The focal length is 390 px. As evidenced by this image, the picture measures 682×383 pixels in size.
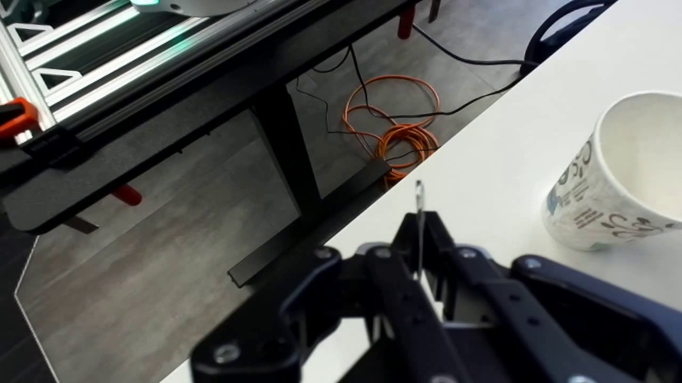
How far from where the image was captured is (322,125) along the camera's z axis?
1.424 meters

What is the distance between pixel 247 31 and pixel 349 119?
1.026 m

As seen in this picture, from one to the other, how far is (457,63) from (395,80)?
25.7 centimetres

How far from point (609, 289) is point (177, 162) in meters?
1.450

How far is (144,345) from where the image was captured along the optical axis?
1.173 m

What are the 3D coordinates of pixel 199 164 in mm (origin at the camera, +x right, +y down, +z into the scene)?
(-512, -104, 1382)

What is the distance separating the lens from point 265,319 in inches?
3.74

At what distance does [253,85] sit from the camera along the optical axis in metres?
0.414

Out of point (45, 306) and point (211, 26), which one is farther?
point (45, 306)

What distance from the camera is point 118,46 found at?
16.25 inches

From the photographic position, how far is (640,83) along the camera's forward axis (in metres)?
0.378

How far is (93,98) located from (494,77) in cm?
141.7

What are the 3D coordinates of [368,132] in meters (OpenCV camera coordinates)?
(0.090, -0.221, 1.411)

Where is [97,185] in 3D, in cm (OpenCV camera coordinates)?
(-23.5, -0.8, 37.2)

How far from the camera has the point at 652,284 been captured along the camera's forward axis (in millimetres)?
306

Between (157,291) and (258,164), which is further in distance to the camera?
(258,164)

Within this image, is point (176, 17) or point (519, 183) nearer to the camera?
point (519, 183)

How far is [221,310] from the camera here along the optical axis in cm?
119.7

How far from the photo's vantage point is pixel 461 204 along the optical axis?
34.0cm

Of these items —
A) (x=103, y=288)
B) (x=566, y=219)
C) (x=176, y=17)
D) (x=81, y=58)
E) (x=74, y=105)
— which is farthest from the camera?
(x=103, y=288)

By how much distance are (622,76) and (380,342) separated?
420 millimetres

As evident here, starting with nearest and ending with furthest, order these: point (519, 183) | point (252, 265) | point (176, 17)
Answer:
point (519, 183) → point (176, 17) → point (252, 265)

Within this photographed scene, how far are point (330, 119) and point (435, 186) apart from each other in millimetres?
1123
